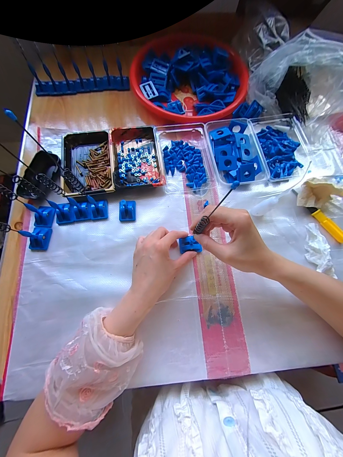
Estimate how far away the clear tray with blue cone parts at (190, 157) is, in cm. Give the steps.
Endpoints: (187, 124), (198, 198)
Actual size ~ 17.0 cm
Size in pixels = sqrt((198 - 187)**2 + (198 - 124)**2) = 75 px
Focal length ~ 180 px
Distance = focal length * actual size / size in pixels = 180 * 17.0 / 75 = 40.8 cm
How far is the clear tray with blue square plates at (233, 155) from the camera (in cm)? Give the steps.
Endpoints: (228, 119), (246, 183)
Actual size ~ 15.0 cm
Size in pixels = sqrt((246 - 228)**2 + (183 - 119)**2) = 66 px
Distance = focal length * actual size / size in pixels = 180 * 15.0 / 66 = 40.9 cm
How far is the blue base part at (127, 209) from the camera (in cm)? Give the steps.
Endpoints: (124, 199), (124, 222)
Actual size ~ 4.5 cm
Size in pixels = 222 - 199 = 23 px
Distance = focal length * actual size / size in pixels = 180 * 4.5 / 23 = 35.2 cm
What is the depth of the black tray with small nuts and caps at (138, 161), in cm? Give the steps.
Endpoints: (137, 127), (137, 187)
Actual size ~ 13.5 cm
Size in pixels = 187 - 127 = 60 px
Distance = focal length * actual size / size in pixels = 180 * 13.5 / 60 = 40.5 cm
